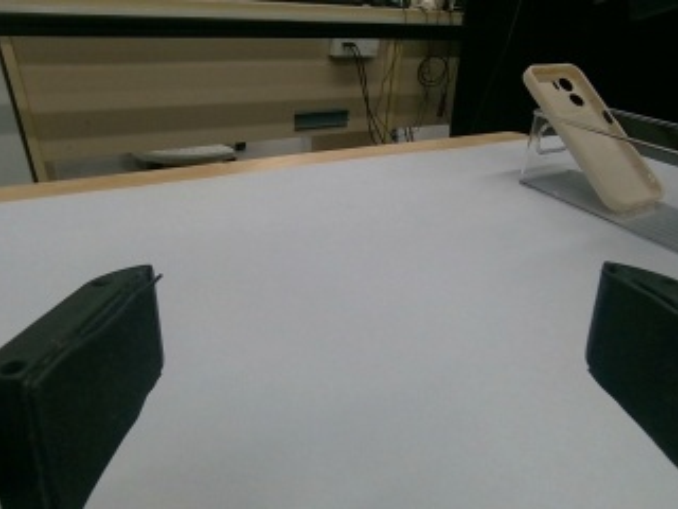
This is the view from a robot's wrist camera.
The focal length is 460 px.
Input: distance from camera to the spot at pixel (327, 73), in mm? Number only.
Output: 1547
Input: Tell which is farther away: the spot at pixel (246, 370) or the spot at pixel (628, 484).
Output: spot at pixel (246, 370)
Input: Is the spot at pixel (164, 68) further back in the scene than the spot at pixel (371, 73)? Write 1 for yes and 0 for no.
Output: 0
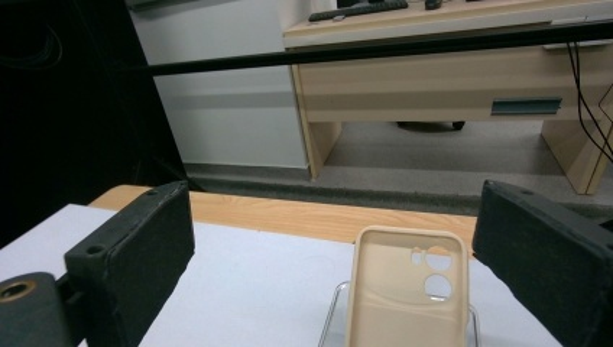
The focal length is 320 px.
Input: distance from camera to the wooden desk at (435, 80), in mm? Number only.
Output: 1224
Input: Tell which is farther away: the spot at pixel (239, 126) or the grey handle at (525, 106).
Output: spot at pixel (239, 126)
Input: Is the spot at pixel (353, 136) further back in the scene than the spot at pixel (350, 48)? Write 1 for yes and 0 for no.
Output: 1
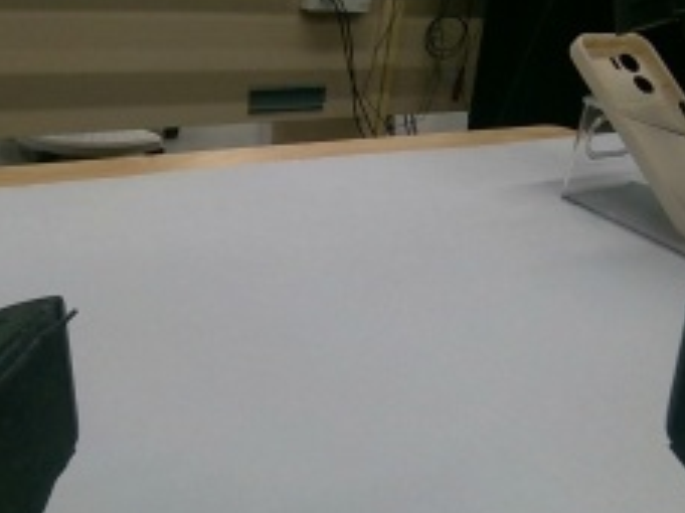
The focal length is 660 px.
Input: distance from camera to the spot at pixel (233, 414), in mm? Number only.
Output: 241
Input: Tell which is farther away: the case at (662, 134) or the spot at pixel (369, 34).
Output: spot at pixel (369, 34)
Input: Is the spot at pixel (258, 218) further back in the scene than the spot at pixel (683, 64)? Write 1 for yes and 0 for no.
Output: 0
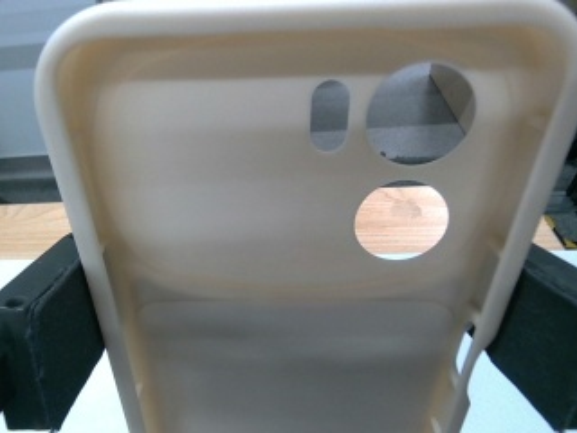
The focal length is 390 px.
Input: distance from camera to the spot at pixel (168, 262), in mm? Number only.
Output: 74
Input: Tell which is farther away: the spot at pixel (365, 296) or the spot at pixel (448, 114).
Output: spot at pixel (448, 114)
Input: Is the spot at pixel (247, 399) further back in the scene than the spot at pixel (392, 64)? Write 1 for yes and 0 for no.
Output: 1
